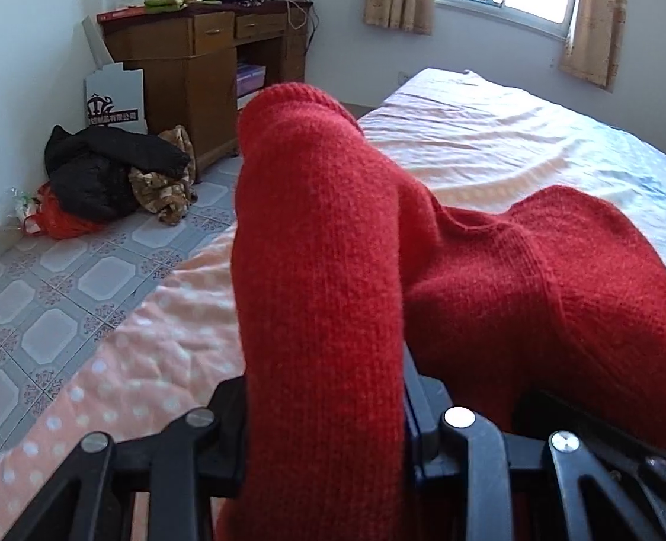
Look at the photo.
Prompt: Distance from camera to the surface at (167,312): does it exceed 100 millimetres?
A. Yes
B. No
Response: A

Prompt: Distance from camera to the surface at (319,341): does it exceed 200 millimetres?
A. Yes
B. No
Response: B

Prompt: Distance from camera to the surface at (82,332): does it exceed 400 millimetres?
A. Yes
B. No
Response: A

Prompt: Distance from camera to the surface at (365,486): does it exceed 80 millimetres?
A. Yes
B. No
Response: B

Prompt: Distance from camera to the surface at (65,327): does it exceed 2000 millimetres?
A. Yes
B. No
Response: B

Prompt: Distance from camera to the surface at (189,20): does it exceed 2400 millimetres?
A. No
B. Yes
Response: A

